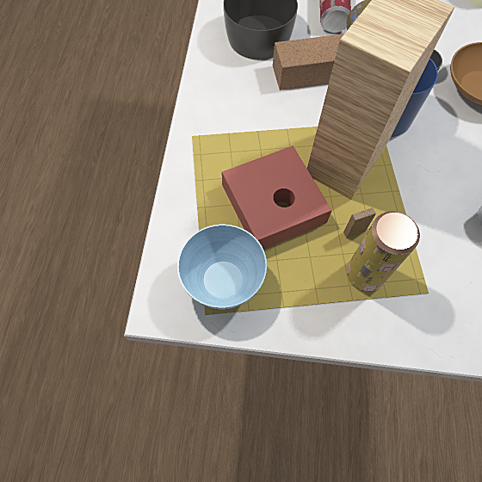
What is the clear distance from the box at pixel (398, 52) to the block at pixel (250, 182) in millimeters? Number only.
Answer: 9
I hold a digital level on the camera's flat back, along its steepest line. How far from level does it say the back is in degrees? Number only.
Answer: 25
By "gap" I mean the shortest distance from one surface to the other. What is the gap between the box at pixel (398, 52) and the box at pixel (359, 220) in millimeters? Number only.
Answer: 44
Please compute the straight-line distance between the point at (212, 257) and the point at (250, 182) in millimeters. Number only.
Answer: 119
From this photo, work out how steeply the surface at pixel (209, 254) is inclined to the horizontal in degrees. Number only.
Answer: 53
